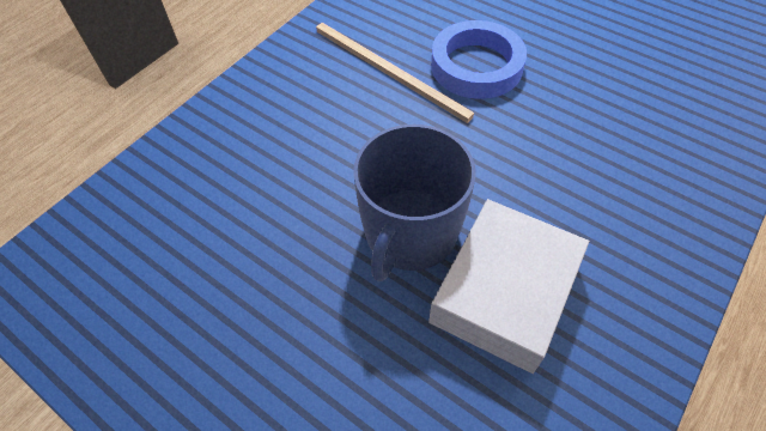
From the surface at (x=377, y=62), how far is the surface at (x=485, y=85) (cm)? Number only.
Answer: 13.1
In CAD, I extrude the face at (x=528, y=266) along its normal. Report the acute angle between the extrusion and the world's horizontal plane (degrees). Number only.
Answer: 90
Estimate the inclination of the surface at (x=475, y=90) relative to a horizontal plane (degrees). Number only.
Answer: 90
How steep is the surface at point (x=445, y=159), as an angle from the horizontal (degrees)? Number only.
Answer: 88
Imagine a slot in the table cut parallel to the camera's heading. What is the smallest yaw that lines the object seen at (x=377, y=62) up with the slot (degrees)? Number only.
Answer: 46
